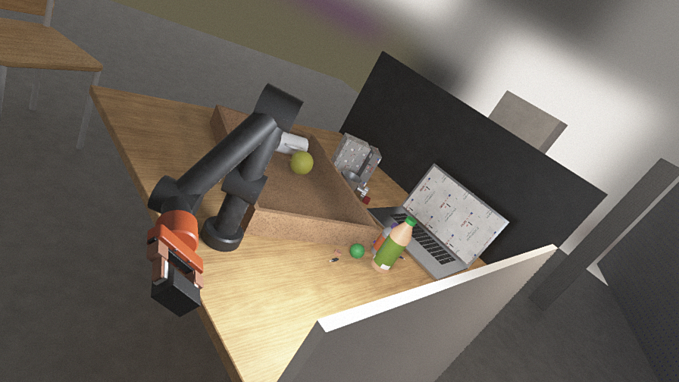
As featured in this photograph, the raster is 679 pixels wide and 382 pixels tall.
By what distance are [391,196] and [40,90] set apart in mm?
2126

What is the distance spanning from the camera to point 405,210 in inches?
60.83

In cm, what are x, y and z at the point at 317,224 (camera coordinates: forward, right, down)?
(102.9, -5.7, 8.9)

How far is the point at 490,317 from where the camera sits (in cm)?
144.0

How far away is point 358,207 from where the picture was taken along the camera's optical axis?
122.8 centimetres

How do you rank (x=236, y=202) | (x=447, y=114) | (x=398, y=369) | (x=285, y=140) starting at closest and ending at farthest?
(x=236, y=202)
(x=398, y=369)
(x=285, y=140)
(x=447, y=114)

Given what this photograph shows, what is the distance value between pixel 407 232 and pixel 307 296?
33.7cm

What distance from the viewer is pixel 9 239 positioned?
1.378 m

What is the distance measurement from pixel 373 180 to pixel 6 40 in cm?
160.7

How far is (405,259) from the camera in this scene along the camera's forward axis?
4.010 ft

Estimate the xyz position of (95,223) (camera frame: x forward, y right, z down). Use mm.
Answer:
(1622, -1019, 138)

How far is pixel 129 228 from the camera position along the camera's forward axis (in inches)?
66.61

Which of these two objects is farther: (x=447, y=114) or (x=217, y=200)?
(x=447, y=114)

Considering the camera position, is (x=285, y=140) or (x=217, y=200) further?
(x=285, y=140)

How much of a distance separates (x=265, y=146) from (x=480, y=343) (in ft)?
6.646

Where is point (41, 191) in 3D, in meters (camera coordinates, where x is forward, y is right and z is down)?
(1.627, -1.251, 0.002)

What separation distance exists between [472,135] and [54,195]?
176.3 centimetres

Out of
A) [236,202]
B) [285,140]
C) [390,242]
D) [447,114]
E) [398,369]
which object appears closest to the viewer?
[236,202]

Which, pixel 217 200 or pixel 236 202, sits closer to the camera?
pixel 236 202

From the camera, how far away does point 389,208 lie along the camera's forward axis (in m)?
1.491

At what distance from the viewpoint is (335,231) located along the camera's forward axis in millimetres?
1071

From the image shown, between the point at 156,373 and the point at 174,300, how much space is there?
0.877m

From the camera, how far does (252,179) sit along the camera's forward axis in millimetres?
795
